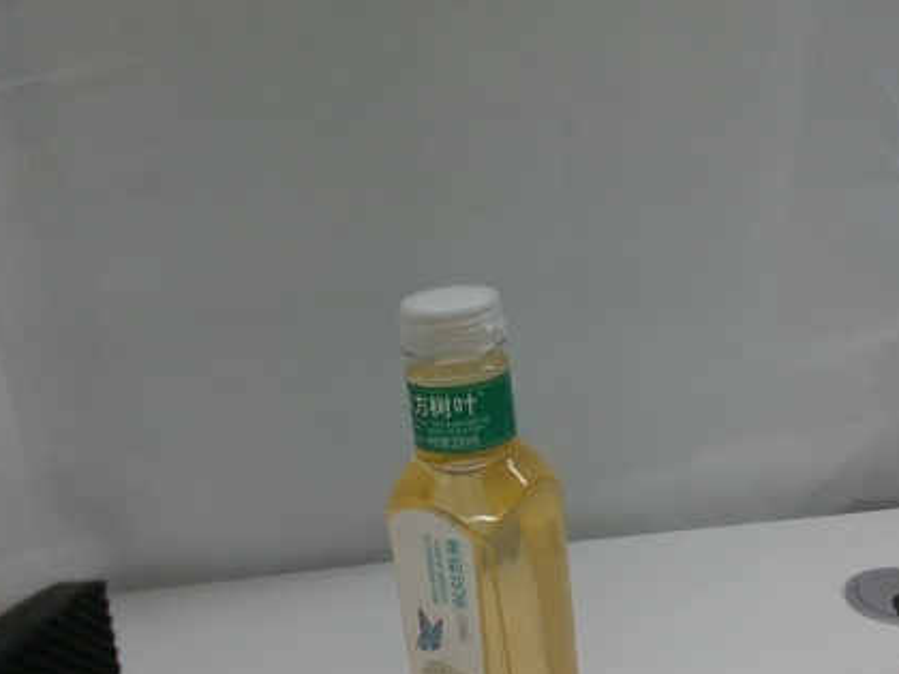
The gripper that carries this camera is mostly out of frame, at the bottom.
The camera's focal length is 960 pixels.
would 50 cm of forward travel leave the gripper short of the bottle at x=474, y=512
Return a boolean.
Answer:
False
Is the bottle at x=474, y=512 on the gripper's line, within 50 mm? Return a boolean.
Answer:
False
